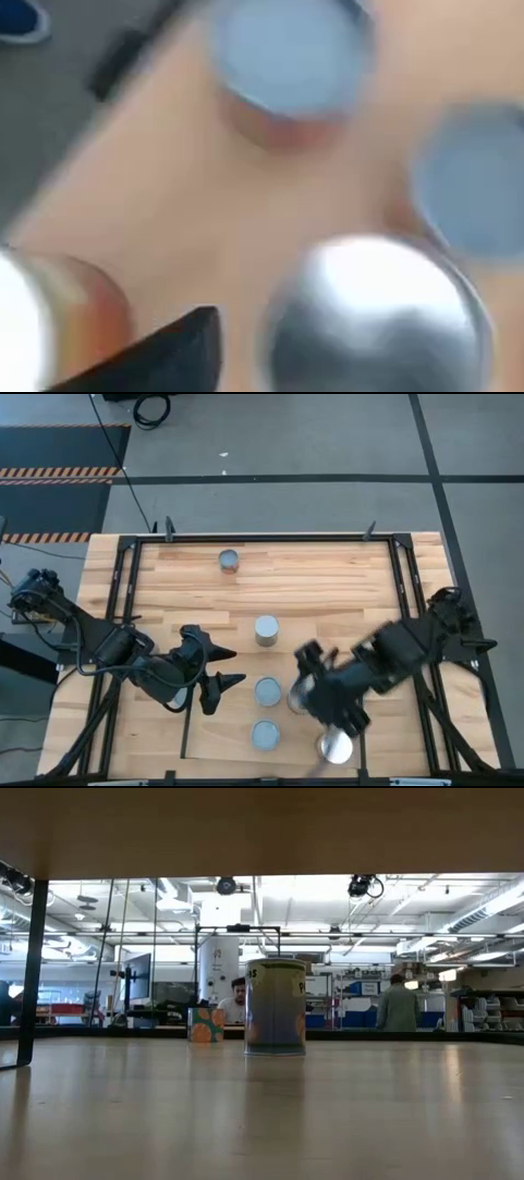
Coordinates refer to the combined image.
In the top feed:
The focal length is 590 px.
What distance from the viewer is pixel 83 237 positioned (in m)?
0.266

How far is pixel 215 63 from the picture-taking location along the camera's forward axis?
0.220m

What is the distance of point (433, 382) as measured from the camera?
6.36 inches

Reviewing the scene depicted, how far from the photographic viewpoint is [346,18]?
0.224 m

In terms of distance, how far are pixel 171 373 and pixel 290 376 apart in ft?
0.291

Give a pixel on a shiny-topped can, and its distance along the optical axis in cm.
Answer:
[375, 349], 16.4 cm

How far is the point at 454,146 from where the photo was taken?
8.43 inches

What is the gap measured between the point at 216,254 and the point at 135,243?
0.035 metres

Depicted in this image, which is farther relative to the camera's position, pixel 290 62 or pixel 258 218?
pixel 258 218

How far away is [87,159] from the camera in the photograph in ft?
0.892

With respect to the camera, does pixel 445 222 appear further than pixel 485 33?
No

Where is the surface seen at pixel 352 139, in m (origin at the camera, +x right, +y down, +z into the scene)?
(0.043, -0.026, 0.272)

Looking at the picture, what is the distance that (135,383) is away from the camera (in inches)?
2.94

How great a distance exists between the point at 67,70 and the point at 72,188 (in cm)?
113.5

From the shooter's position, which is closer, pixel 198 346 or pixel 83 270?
pixel 198 346

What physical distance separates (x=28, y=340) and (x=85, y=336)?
0.025m

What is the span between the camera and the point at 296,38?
0.736 feet

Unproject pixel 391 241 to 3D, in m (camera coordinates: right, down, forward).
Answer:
(0.038, 0.014, 0.168)
